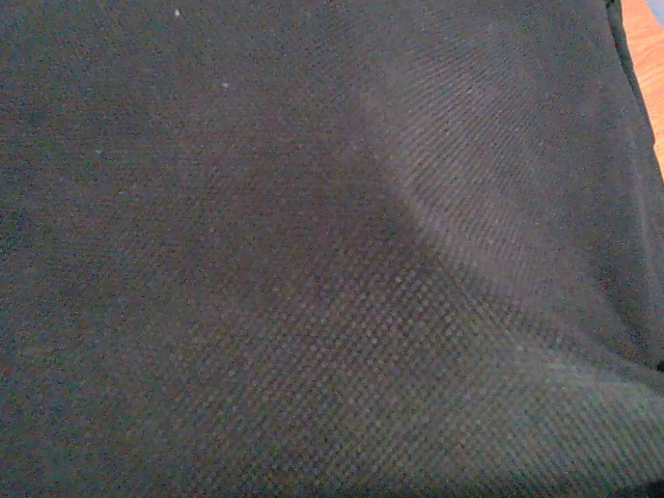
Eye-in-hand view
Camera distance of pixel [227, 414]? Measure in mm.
Maybe 56 mm.
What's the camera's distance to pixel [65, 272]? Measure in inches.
2.7 in from the camera.
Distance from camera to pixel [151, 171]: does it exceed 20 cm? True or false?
False.
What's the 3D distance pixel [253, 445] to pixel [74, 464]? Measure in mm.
Around 25 mm, point to point.
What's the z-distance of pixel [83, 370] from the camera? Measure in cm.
It's roughly 6.1 cm from the lens.
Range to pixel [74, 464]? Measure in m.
Around 0.055 m.
